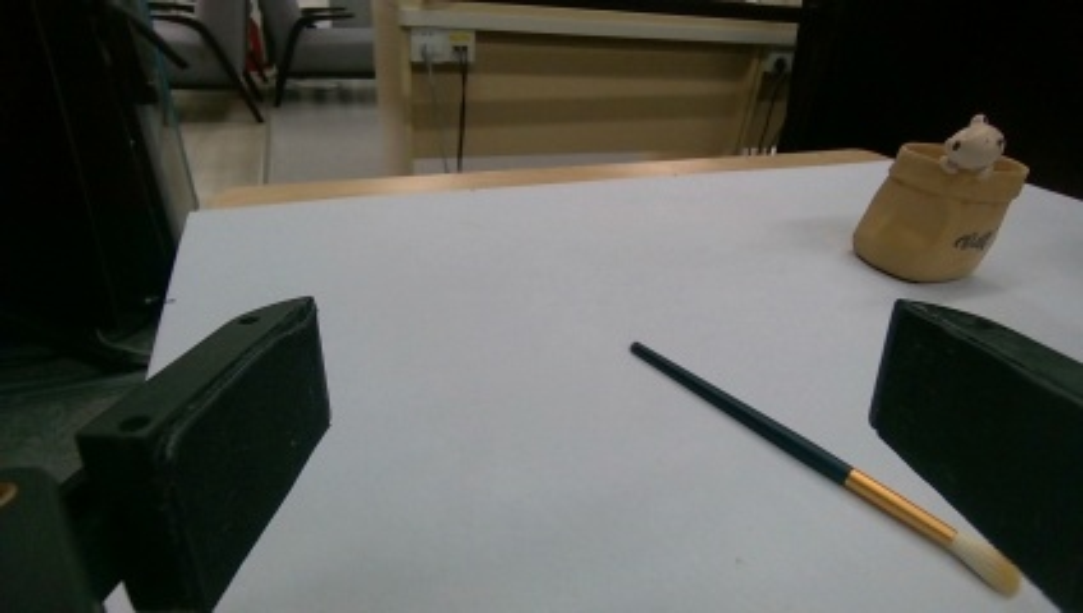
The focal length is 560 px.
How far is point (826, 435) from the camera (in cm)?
23.5
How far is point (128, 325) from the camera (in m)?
1.290
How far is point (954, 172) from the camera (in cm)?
33.4
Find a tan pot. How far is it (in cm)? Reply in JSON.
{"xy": [936, 215], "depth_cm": 34.7}
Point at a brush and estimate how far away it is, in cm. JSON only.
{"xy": [818, 461], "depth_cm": 21.5}
